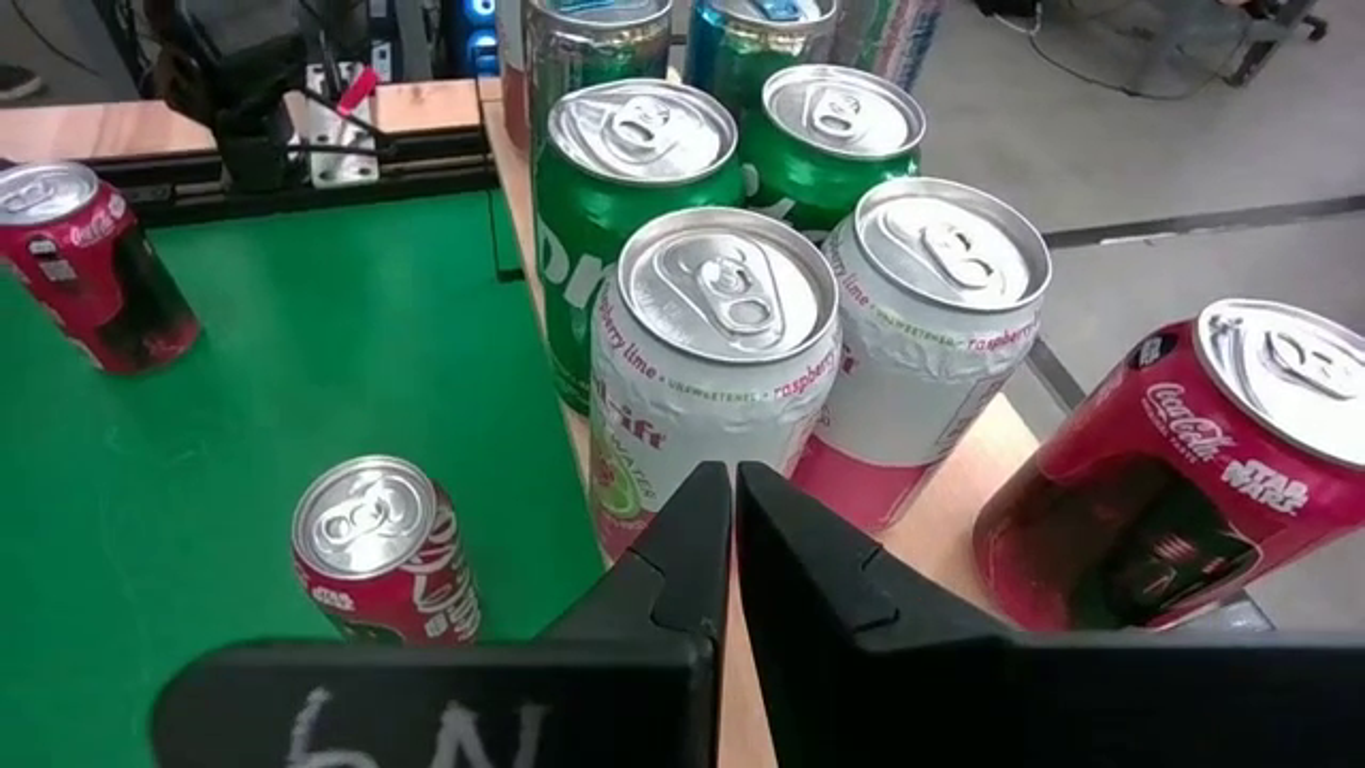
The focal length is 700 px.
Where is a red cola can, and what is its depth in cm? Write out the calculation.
Position in the image: (1191, 483)
Edges: (1122, 362), (1241, 586)
Size in the image = sqrt((1241 - 1122)^2 + (586 - 362)^2) = 254 px
Actual size: about 6.7 cm
Distance from the camera = focal length * actual size / size in the image = 700 * 6.7 / 254 = 18.5 cm
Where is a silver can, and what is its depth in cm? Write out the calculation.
Position in the image: (717, 306)
Edges: (593, 382), (832, 382)
Size in the image = 832 - 593 = 239 px
Actual size: about 6.0 cm
Distance from the camera = focal length * actual size / size in the image = 700 * 6.0 / 239 = 17.6 cm
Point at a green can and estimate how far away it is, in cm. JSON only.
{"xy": [636, 163], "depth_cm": 19.4}
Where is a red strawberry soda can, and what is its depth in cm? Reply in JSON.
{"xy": [387, 577], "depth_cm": 26.4}
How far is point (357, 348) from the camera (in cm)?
47.6
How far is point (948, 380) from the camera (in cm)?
18.5
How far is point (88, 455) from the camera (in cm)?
40.5
